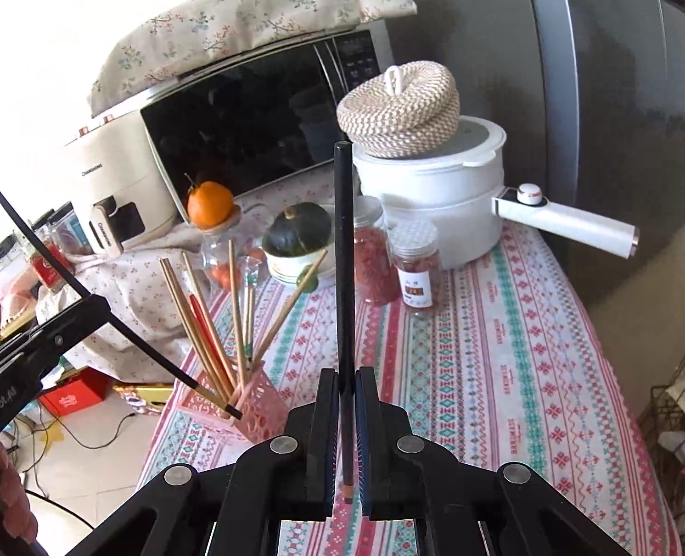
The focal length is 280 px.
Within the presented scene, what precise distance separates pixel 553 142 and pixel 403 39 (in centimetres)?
47.9

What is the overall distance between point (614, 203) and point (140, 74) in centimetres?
91.5

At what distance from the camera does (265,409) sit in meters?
0.324

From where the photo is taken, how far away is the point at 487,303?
0.433 meters

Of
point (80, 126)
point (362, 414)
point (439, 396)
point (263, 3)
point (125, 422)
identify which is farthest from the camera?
point (125, 422)

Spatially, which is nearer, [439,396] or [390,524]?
[390,524]

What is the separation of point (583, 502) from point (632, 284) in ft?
2.711

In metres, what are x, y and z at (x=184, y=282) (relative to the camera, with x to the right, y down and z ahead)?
(-0.340, 0.008, 0.673)

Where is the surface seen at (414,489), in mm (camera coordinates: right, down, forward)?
(17, 50, 68)

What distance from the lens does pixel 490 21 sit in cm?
43.5

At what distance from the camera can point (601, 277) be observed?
2.083 feet

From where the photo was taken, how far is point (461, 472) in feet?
0.216

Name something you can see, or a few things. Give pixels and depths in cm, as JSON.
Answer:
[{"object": "green squash", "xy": [296, 229], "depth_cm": 51.4}, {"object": "white pot", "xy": [438, 197], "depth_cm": 41.4}, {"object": "pink holder", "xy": [254, 408], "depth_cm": 30.5}, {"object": "microwave", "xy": [264, 119], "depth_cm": 56.8}]

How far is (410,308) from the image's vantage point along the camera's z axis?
0.446m

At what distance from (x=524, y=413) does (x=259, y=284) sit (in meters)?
0.469

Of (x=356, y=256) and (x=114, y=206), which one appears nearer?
(x=356, y=256)

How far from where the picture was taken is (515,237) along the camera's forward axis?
0.517 m

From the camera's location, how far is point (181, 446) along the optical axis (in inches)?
14.44
